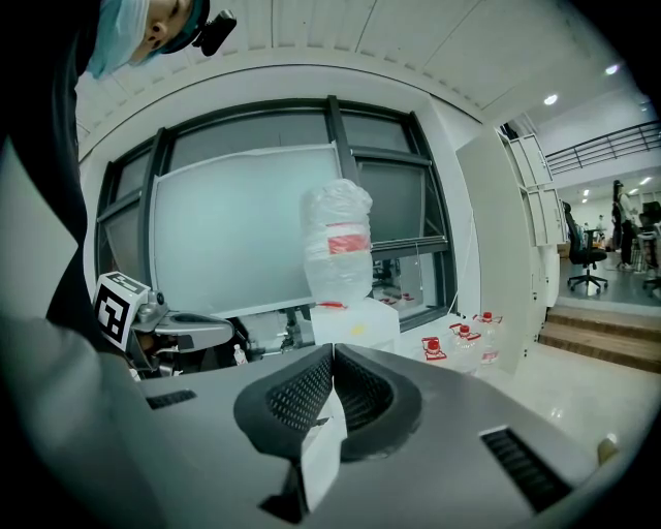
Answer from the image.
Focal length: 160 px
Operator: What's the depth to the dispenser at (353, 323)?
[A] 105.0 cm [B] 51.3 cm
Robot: B
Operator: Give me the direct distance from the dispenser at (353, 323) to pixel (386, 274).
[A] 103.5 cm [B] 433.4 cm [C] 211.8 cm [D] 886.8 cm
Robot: A
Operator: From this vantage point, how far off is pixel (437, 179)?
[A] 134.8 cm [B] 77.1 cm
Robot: A
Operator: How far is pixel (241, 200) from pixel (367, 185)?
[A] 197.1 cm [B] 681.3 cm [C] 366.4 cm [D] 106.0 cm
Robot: D
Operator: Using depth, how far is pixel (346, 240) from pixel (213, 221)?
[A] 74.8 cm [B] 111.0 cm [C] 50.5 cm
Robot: B
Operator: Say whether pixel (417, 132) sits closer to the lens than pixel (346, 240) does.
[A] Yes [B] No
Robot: B
